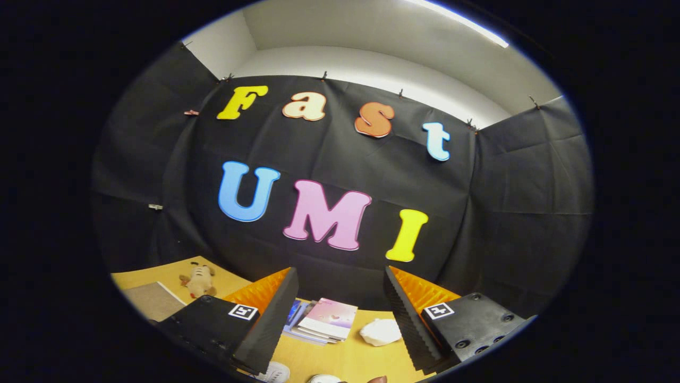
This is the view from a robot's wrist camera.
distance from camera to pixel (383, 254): 768 millimeters
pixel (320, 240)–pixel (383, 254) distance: 303 millimeters
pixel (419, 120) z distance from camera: 868 millimeters
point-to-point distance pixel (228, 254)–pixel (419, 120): 1374 millimeters
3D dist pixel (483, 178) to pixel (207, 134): 1746 millimeters
